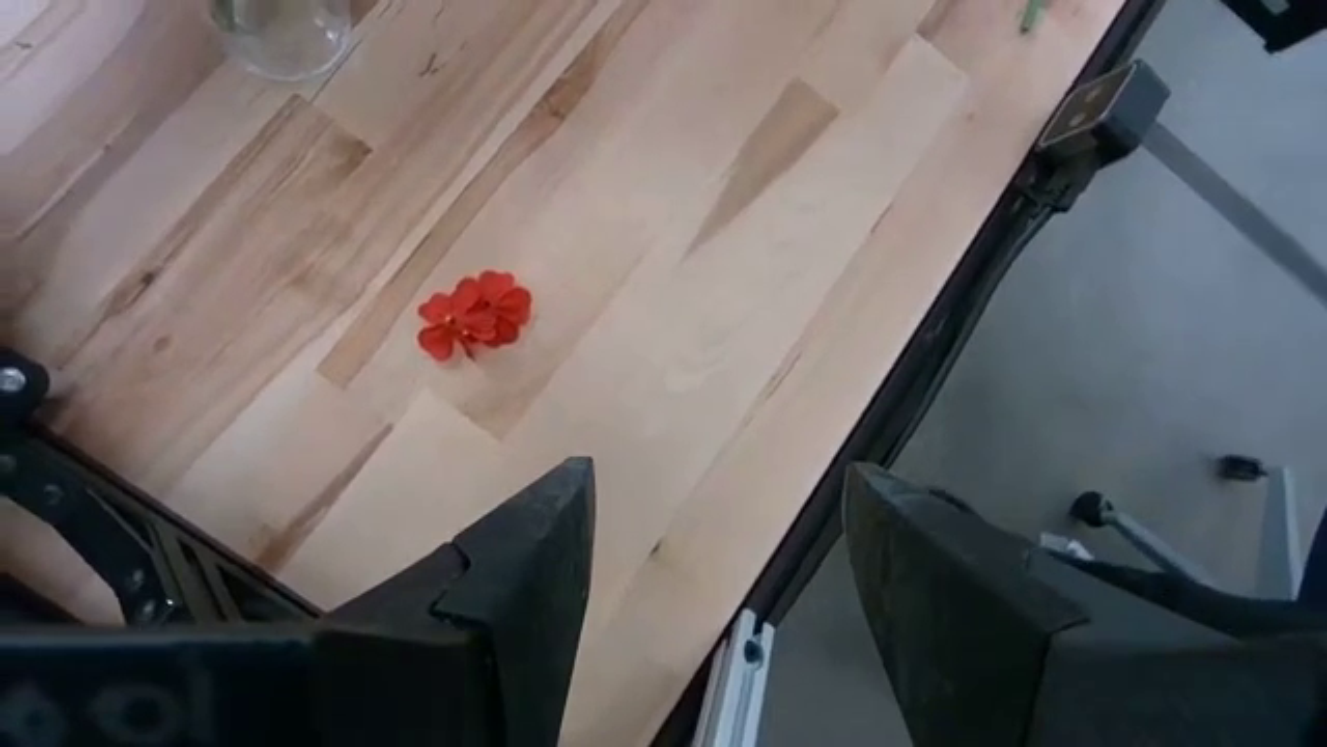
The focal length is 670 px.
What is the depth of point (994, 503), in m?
1.279
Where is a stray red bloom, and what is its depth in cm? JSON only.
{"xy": [482, 314], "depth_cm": 31.0}
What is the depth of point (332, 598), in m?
0.298
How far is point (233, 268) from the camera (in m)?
0.301
